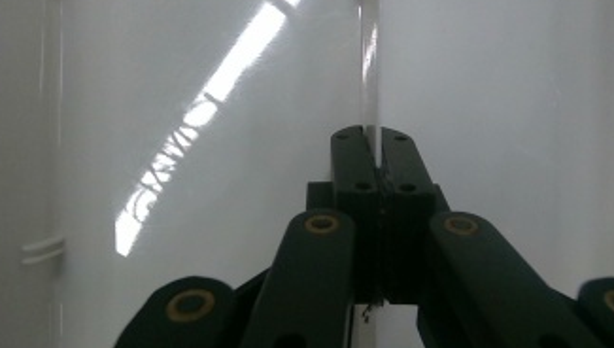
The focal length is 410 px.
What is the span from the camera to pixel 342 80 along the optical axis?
0.118 meters

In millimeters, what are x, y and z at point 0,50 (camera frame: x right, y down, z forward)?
(-74, -30, 104)

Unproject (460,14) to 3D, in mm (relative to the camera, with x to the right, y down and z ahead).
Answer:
(45, -47, 115)

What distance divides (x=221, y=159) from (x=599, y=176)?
0.381 feet

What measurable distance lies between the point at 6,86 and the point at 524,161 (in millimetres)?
142

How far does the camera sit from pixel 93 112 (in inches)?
4.71

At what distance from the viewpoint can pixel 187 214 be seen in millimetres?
122

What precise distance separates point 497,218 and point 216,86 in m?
0.092

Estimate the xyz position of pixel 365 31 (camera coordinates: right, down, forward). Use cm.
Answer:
(1.7, -4.2, 11.7)

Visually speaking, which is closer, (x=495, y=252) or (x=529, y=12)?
(x=495, y=252)

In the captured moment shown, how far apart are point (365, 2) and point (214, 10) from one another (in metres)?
0.043

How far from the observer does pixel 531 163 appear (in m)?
0.119

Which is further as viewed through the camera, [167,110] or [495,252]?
[167,110]

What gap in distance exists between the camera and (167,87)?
0.119m

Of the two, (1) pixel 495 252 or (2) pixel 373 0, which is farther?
(2) pixel 373 0

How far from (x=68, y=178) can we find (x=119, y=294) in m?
0.036

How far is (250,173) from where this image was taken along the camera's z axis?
12.0 cm

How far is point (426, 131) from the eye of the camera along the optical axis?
117 millimetres

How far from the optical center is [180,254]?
0.122 m

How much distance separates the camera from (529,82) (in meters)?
0.117

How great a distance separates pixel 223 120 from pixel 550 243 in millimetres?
106
